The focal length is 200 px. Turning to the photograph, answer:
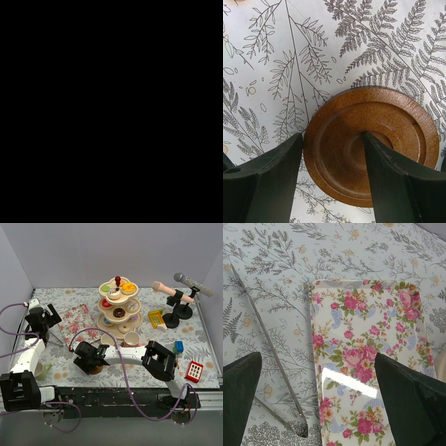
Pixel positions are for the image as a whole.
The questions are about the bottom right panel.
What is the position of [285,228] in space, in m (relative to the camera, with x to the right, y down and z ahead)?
(-0.087, -0.190, 0.343)

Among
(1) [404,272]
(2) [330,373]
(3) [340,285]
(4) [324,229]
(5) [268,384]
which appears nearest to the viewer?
(5) [268,384]

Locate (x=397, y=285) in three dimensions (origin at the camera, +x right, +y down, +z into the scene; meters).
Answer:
(0.118, -0.093, 0.376)

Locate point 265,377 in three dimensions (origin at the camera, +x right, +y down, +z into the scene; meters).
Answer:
(-0.102, 0.064, 0.281)

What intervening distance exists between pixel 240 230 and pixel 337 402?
327 millimetres

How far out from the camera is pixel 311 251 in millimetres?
348

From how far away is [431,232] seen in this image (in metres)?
0.450

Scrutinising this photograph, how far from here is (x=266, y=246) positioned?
0.325 metres

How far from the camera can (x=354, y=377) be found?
0.319 metres

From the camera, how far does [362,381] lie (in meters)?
0.322

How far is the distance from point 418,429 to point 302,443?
238 mm

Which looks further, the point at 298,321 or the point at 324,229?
the point at 324,229

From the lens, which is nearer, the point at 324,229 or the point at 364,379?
the point at 364,379

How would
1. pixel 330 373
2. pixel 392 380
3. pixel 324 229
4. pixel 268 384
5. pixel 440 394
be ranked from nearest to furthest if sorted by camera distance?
pixel 440 394, pixel 392 380, pixel 268 384, pixel 330 373, pixel 324 229

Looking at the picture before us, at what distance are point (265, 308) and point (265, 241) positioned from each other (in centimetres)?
12.2

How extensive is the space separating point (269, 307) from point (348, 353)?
14.8 cm

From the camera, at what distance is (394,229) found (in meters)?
0.419

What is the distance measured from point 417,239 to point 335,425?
0.412 metres

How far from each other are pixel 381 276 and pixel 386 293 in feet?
0.122

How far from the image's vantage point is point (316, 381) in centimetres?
29.2

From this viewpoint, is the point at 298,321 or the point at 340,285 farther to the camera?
the point at 340,285

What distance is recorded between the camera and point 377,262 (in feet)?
1.267

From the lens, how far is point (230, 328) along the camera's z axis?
28.0 centimetres
